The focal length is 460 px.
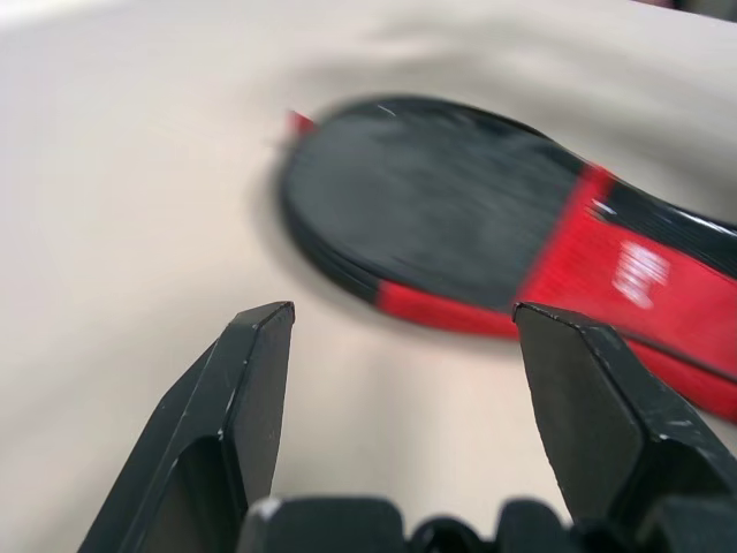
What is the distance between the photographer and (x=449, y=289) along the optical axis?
19.7 cm

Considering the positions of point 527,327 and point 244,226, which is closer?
point 527,327

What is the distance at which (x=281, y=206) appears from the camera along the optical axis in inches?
9.40

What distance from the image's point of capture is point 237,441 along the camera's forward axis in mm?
62

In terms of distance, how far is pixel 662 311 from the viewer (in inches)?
7.79

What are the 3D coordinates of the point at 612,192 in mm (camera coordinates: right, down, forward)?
(135, -47, 254)

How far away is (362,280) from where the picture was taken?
0.20 meters

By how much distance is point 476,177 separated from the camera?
0.26 metres

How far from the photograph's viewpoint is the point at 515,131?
0.955ft

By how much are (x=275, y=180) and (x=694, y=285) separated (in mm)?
221

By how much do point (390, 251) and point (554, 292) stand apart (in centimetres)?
7.5

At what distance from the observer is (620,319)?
0.19 metres

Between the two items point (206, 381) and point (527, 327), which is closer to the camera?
point (206, 381)

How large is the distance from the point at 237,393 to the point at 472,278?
155 mm

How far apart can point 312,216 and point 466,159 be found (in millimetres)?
109

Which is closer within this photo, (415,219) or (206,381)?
(206,381)

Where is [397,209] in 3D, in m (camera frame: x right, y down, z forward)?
(0.015, -0.036, 0.238)

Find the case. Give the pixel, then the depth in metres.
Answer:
(439,207), 0.242 metres
